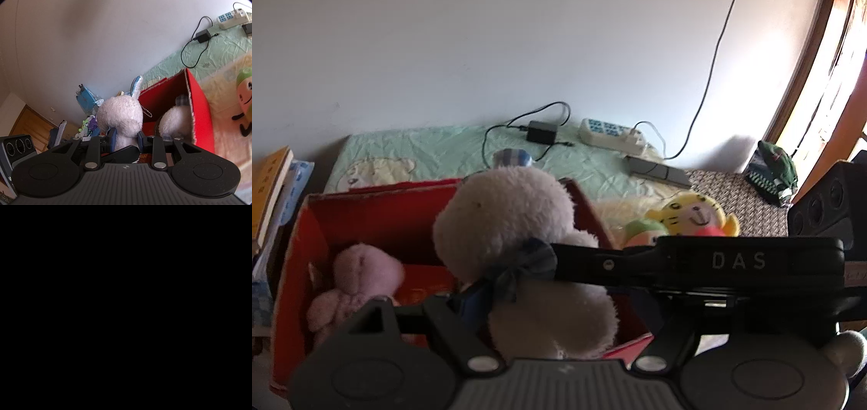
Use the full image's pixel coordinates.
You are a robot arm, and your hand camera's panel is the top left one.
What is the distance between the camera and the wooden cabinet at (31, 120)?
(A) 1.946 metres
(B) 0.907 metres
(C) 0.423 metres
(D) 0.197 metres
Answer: (A)
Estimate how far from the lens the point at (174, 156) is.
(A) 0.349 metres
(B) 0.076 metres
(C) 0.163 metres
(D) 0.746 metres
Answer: (B)
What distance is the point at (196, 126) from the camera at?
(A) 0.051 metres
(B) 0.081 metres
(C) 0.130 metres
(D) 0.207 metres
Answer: (C)
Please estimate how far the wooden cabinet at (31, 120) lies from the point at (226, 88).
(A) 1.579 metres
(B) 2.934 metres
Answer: (B)
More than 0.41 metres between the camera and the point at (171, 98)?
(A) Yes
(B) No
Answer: (B)
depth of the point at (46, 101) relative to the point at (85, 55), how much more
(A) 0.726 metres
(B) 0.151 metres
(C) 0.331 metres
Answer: (A)
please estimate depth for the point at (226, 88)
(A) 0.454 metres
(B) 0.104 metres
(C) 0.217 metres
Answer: (C)
